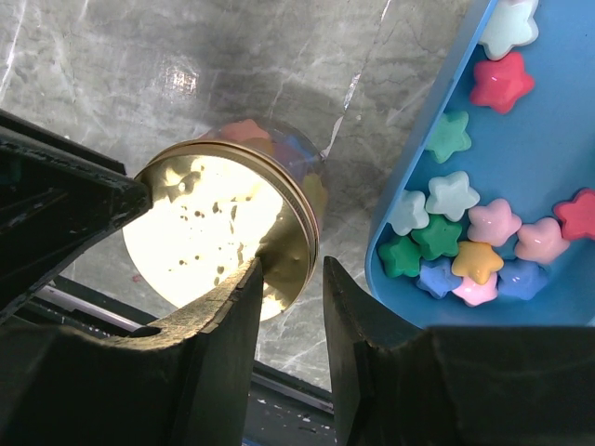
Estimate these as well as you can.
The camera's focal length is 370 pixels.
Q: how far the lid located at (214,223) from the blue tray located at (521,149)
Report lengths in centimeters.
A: around 13.9 centimeters
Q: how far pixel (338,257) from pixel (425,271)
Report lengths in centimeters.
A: around 5.1 centimeters
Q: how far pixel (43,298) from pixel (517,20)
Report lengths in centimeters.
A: around 36.5 centimeters
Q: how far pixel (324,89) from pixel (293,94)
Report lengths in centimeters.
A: around 1.6 centimeters
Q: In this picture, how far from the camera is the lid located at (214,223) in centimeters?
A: around 14.5 centimeters
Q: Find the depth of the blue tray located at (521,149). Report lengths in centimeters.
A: around 16.4 centimeters
